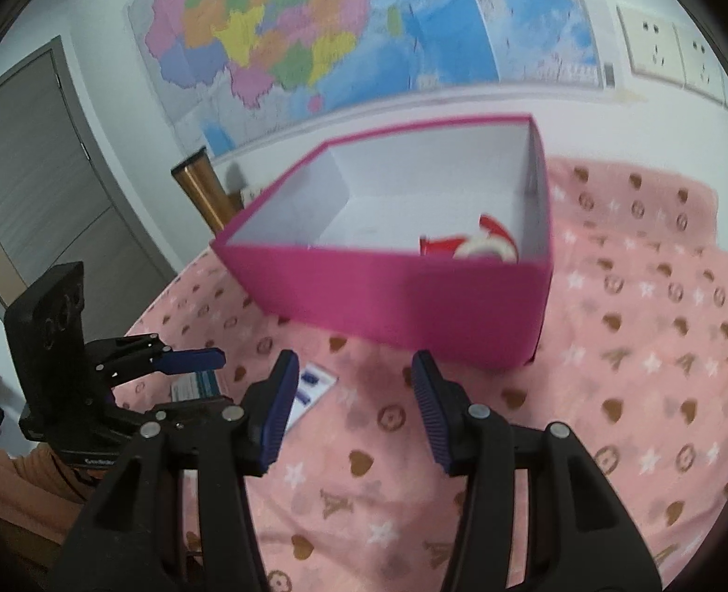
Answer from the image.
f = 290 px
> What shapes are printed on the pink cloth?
The pink cloth is printed with brown hearts, white stars, round emblems and small tower-like shapes.
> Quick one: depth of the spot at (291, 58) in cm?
32
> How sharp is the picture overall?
Somewhat soft and hazy.
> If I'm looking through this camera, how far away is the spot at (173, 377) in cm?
29
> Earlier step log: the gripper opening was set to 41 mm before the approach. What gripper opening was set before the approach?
The gripper opening was set to 41 mm.
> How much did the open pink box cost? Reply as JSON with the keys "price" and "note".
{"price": null, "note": "The photo can't show what the box cost."}
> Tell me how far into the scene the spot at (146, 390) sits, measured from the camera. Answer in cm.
29
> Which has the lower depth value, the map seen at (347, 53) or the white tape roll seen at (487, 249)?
white tape roll
